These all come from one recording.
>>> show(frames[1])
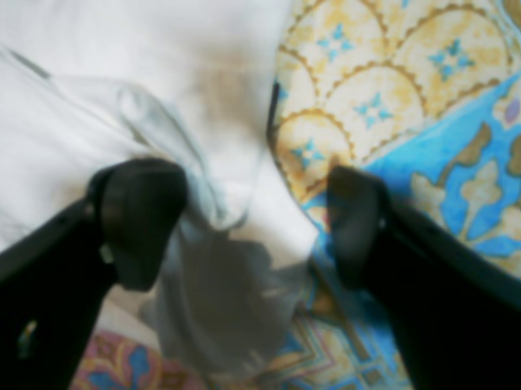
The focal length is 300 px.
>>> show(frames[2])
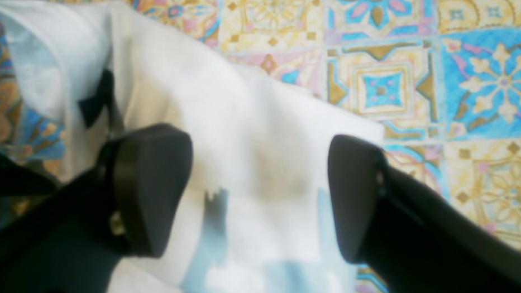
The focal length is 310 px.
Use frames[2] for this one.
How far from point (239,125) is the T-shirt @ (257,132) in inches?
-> 0.6 inches.
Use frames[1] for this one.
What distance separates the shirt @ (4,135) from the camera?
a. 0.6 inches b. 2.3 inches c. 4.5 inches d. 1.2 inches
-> c.
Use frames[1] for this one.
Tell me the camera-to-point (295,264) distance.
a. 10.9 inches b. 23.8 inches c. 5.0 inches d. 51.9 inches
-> c.
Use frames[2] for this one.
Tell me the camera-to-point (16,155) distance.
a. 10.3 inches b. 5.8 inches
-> a.
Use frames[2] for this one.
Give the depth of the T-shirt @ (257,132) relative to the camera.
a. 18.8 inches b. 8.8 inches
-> b.
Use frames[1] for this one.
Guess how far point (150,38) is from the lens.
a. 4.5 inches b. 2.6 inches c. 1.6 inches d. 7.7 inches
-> a.
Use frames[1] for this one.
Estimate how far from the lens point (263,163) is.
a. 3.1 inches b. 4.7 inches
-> b.
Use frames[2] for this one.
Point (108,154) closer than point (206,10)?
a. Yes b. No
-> a.
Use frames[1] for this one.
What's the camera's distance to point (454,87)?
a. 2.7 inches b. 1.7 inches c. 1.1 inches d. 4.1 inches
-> d.
